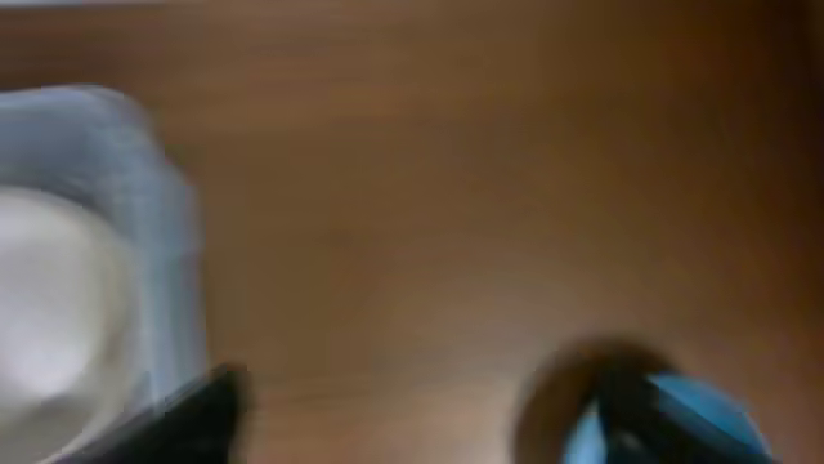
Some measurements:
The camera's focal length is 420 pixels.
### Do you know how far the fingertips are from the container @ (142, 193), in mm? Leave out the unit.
371

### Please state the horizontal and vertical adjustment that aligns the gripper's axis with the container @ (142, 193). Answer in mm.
240 left, then 53 down

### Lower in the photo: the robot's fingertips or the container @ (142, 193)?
the robot's fingertips

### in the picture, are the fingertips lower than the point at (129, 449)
no

